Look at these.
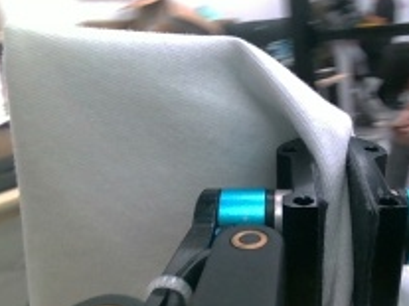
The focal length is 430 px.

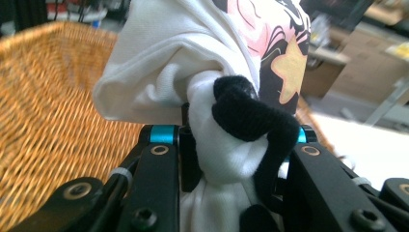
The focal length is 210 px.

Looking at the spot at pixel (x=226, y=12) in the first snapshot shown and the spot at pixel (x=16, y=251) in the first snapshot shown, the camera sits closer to the spot at pixel (x=16, y=251) in the first snapshot shown.
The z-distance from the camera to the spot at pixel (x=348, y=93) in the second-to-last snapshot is 3.38 metres.
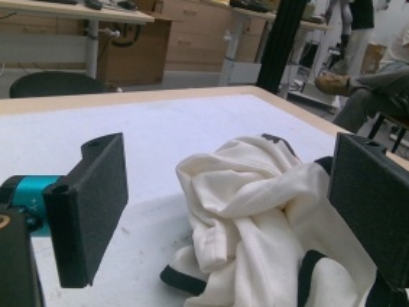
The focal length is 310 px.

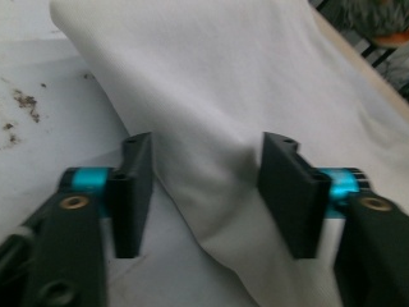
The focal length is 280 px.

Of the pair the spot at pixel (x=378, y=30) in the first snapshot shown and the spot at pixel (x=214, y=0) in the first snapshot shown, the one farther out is the spot at pixel (x=214, y=0) in the first snapshot shown.
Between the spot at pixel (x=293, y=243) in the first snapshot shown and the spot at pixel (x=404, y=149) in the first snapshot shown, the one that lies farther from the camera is the spot at pixel (x=404, y=149) in the first snapshot shown.
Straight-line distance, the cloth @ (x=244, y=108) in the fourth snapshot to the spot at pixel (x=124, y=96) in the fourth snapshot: 0.08 metres.
